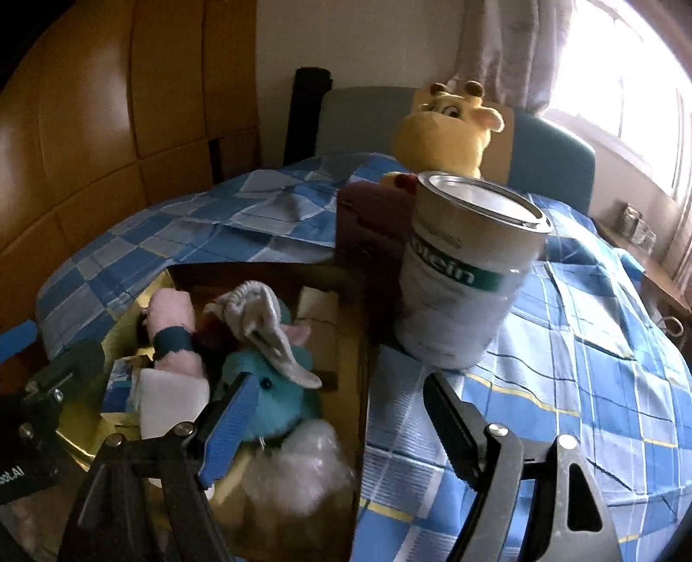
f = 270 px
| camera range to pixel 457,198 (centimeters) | 17.0 |
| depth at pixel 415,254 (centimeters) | 22.1 |
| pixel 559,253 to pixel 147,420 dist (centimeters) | 72.7 |
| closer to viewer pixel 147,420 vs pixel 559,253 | pixel 147,420 |
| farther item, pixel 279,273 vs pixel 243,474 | pixel 279,273 |
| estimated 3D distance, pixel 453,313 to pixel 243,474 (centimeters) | 21.8 |
